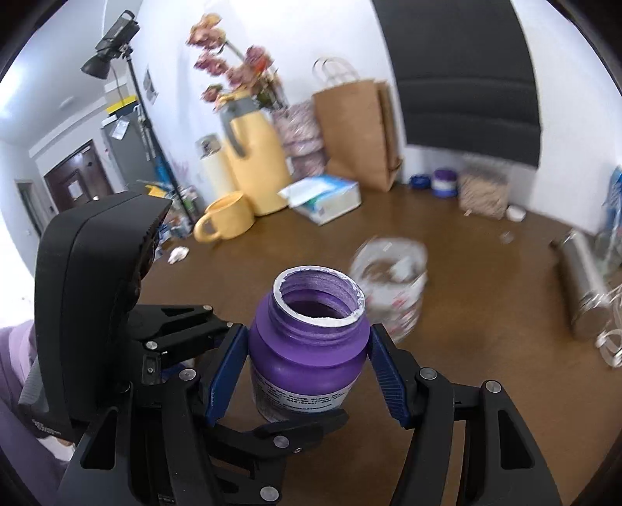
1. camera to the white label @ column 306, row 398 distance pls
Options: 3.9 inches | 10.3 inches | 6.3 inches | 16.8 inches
3.9 inches
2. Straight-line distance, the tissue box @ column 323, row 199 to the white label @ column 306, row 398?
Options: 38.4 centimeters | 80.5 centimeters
38.4 centimeters
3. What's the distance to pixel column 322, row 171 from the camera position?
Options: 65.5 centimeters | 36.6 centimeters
65.5 centimeters
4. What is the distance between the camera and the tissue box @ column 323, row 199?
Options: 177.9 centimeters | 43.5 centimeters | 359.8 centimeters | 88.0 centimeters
43.5 centimeters
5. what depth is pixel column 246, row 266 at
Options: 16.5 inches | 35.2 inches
16.5 inches
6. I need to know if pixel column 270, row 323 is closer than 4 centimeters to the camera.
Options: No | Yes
No
